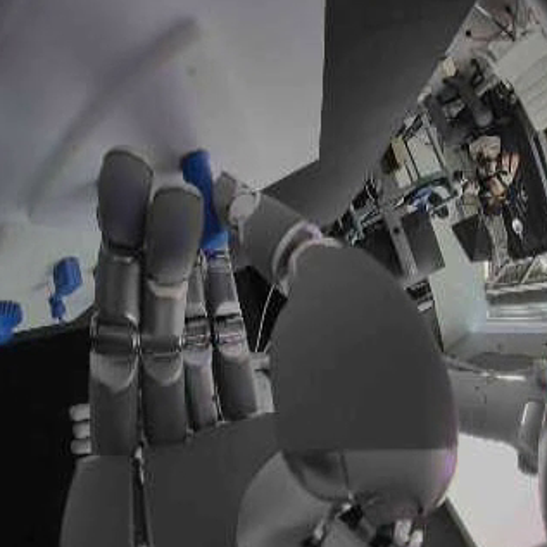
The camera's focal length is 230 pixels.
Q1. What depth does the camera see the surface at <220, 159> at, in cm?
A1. 14.2cm

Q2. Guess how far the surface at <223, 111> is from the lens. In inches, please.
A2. 4.1in

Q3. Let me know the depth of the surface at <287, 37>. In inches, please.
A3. 3.2in

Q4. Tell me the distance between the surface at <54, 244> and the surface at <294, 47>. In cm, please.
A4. 16.9cm

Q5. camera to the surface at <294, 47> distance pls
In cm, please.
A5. 8.8cm

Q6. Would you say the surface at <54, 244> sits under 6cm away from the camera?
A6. No

